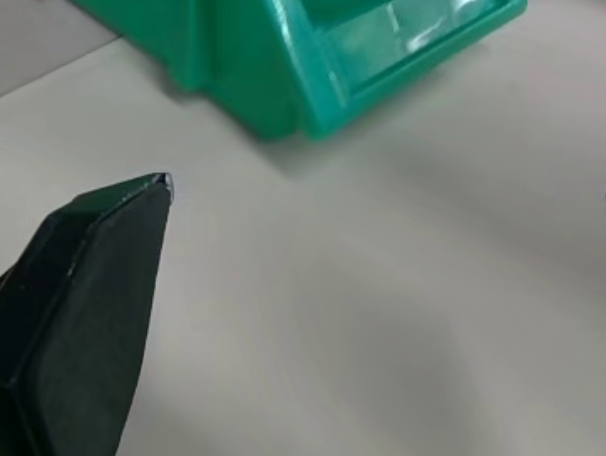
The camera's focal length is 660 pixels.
Q1. Quick one: the point at (431, 403) nearer the lens than the point at (288, 202)?
A1. yes

Q2. The point at (484, 321) or the point at (395, 188), which one's closer?
A2. the point at (484, 321)

Q3. the camera and the point at (421, 248) more than 400 mm apart?
A3. no

Q4. For this image, determine the depth of the point at (454, 446). Report lengths in mm.
A4. 148 mm

